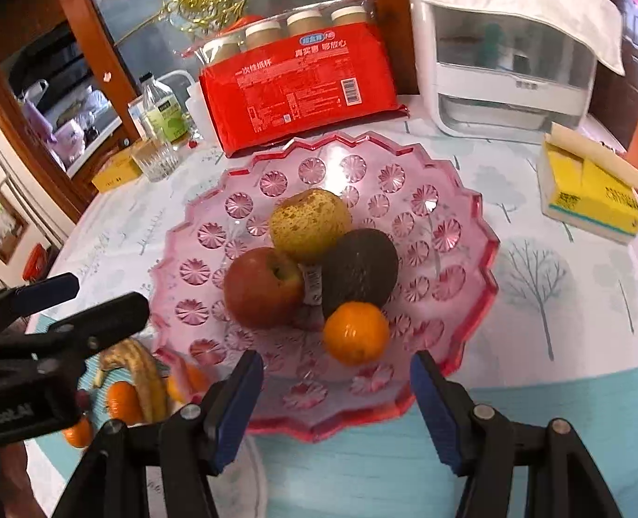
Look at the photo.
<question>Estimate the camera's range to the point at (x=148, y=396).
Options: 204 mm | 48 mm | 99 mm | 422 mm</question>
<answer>204 mm</answer>
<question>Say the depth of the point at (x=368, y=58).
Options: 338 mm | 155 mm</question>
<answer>338 mm</answer>
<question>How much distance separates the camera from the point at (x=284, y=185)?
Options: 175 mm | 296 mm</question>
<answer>296 mm</answer>
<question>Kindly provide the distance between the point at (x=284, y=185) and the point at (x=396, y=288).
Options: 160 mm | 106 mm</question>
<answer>160 mm</answer>
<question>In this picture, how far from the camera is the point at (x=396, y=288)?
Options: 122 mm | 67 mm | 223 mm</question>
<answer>223 mm</answer>
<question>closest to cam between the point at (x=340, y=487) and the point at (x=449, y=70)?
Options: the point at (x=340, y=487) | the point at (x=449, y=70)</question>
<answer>the point at (x=340, y=487)</answer>
